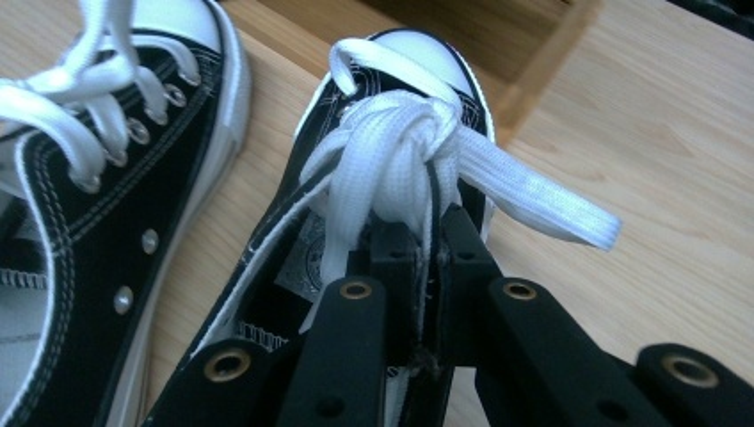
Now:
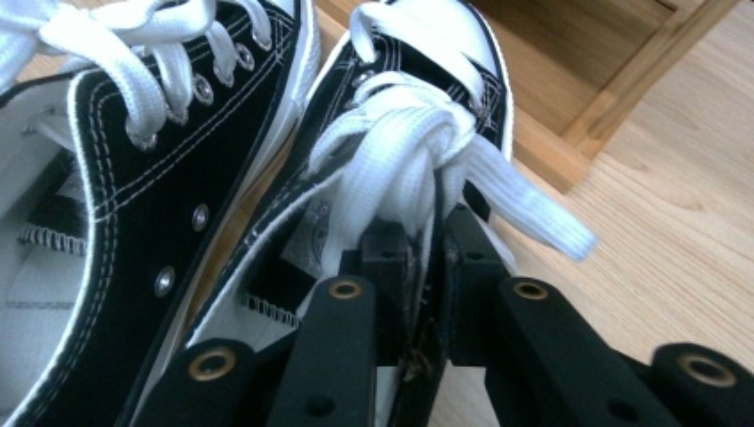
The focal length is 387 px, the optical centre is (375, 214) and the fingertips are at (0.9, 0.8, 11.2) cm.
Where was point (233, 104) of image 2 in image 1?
[169, 139]
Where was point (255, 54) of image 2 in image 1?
[185, 91]
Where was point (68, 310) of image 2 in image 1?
[38, 337]
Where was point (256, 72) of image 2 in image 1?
[188, 107]
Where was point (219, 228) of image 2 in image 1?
[170, 249]
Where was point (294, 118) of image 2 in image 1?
[231, 142]
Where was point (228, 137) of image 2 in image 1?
[167, 168]
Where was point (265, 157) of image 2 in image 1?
[207, 180]
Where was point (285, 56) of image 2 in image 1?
[215, 88]
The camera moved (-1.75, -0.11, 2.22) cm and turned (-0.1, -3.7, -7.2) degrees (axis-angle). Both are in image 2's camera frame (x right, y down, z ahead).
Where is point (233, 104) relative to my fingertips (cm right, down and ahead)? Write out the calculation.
Match in image 1: (169, 139)
Lens distortion: small
With the camera's turn undone = (169, 139) rotated by (0.1, 3.7, 7.2) degrees = (210, 118)
Disparity in x = 210 - 233 = -23 px
Pixels from centre = 210 - 375 = -165 px
Depth = (focal length * move right - pixels from centre * move ahead) / disparity = (387 * (-1.75) - (-165) * 2.22) / (-23) = (-677.25 - (-366.3)) / (-23) = -310.95 / (-23) = 13.5 cm
Right of the camera = (x - centre x) * depth / focal length = (233 - 375) * 13.5 / 387 = -5.0 cm
Down from the camera = (y - centre y) * depth / focal length = (104 - 214) * 13.5 / 387 = -3.8 cm
Offset = (right, down, depth) - fingertips = (-5.0, -3.8, 13.5) - (0.9, 0.8, 11.2) = (-5.9, -4.6, 2.3) cm
Between the fingers? no
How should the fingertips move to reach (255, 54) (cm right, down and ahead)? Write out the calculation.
Match in image 1: (185, 91)
Lens distortion: small
With the camera's turn undone = (185, 91) rotated by (0.1, 3.7, 7.2) degrees = (231, 73)
Disparity in x = 231 - 255 = -24 px
Pixels from centre = 231 - 375 = -144 px
Depth = (focal length * move right - pixels from centre * move ahead) / disparity = (387 * (-1.75) - (-144) * 2.22) / (-24) = (-677.25 - (-319.68)) / (-24) = -357.57 / (-24) = 14.9 cm
Right of the camera = (x - centre x) * depth / focal length = (255 - 375) * 14.9 / 387 = -4.6 cm
Down from the camera = (y - centre y) * depth / focal length = (54 - 214) * 14.9 / 387 = -6.2 cm
Offset = (right, down, depth) - fingertips = (-4.6, -6.2, 14.9) - (0.9, 0.8, 11.2) = (-5.5, -7.0, 3.7) cm
Between the fingers? no
